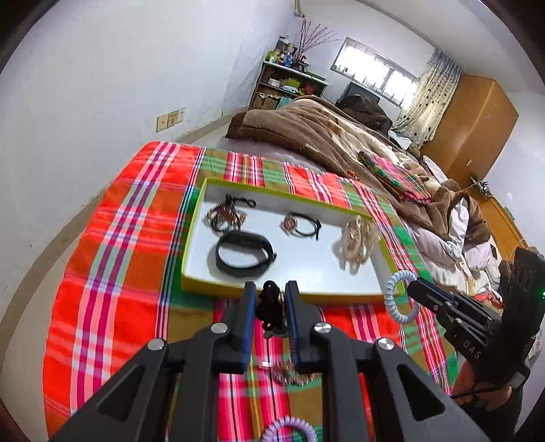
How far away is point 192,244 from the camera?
22.3cm

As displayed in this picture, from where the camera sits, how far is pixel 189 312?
0.574ft

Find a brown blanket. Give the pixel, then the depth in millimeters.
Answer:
(307, 126), 588 millimeters

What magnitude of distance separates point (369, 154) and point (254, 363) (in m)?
0.874

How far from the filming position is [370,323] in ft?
0.749

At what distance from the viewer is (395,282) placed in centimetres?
16.5

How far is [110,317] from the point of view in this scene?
13.9 cm

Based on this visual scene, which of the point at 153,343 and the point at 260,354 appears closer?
the point at 153,343

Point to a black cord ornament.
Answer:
(269, 306)

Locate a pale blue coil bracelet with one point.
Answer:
(395,299)

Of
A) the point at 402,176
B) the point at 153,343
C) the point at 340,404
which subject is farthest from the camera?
the point at 402,176

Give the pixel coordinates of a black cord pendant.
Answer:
[301,224]

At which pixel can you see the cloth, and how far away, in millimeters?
(112,272), 167 millimeters

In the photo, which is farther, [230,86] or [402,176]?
[230,86]

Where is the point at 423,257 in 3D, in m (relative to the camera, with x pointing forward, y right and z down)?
(0.588, 0.543, 0.083)

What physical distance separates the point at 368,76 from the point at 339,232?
268.9 cm

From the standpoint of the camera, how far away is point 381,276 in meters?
0.283

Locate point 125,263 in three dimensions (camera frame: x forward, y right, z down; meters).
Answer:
(0.179, -0.149, 0.031)

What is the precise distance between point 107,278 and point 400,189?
82.1cm

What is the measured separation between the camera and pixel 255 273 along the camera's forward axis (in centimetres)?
21.5

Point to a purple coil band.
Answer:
(290, 428)

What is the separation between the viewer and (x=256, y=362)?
0.540 feet

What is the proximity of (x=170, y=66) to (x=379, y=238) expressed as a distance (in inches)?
43.91
